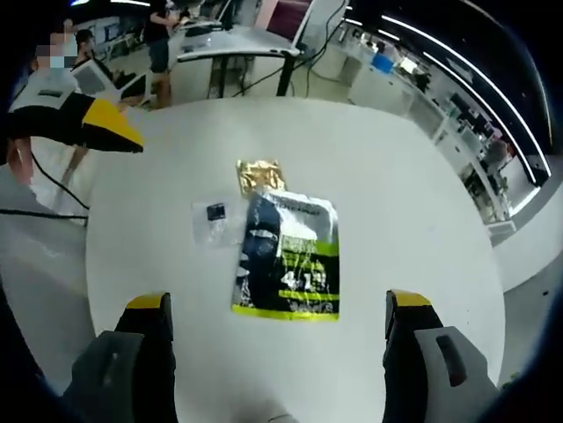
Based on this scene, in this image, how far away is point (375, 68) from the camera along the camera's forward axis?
1.72m

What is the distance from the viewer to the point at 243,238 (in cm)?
21.0

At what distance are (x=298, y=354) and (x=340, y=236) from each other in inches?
6.22

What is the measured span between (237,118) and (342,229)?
279 mm

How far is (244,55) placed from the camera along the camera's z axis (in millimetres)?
277

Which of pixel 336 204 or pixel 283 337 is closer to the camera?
pixel 283 337

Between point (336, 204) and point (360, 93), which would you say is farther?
point (360, 93)

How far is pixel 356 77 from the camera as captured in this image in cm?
203.4

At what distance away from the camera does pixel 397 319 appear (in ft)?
0.22

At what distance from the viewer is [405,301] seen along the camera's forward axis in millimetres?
77

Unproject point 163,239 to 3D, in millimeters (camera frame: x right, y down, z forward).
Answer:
(-134, 31, 186)

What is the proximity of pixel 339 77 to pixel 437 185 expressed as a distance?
10.572 feet

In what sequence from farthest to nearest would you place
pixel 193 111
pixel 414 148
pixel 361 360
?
pixel 414 148, pixel 193 111, pixel 361 360

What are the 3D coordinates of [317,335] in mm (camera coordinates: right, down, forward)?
(42, 134, 169)

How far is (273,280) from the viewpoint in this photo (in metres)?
0.19

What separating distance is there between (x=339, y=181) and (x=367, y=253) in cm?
12.6

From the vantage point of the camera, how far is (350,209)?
0.882 feet

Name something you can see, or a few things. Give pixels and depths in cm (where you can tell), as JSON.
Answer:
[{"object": "small clear packet", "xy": [214, 221]}, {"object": "gold sachet", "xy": [260, 175], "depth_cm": 26.2}]
